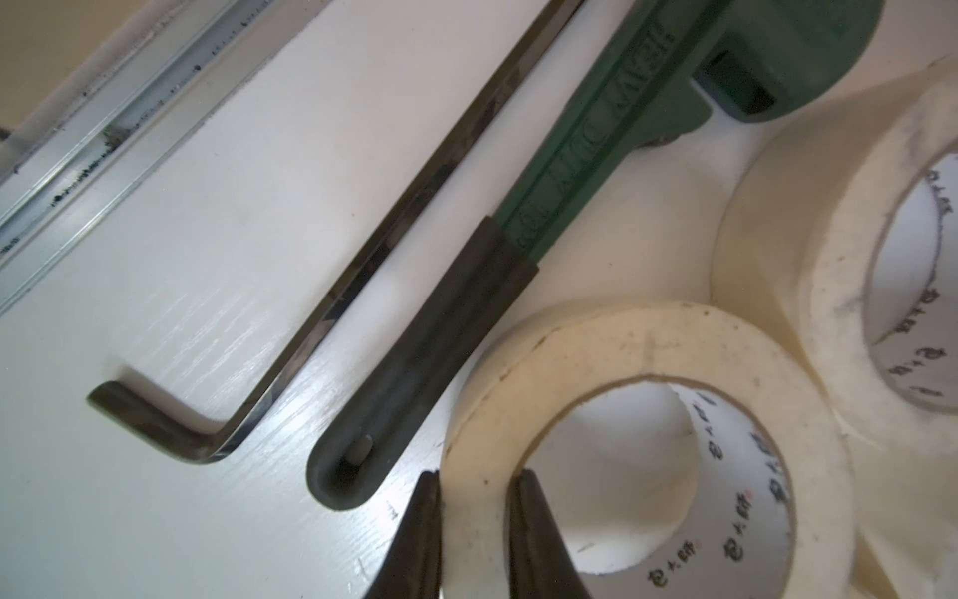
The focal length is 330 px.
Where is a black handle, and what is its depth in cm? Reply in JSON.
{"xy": [360, 446], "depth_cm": 11.7}
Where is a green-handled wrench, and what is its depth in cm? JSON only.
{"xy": [763, 53], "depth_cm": 9.3}
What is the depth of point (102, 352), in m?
0.11
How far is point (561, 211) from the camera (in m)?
0.10
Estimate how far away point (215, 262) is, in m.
0.11
